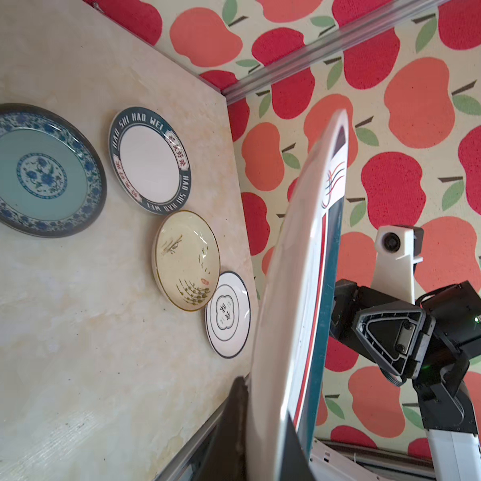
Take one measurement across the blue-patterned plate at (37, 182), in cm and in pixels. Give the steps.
True size ~ 14.9 cm
Edge pixels: (26, 233), (55, 114)
Apparent size = sqrt((55 - 26)**2 + (233 - 114)**2) = 122 px
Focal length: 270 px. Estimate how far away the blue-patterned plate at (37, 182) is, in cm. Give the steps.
Distance = focal length * true size / apparent size = 270 * 14.9 / 122 = 33.0 cm
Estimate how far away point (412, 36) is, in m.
0.609
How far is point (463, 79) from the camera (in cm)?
57.5
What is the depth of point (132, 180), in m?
0.455
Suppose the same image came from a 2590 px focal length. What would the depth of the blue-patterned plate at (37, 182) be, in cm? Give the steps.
Distance = focal length * true size / apparent size = 2590 * 14.9 / 122 = 316.3 cm
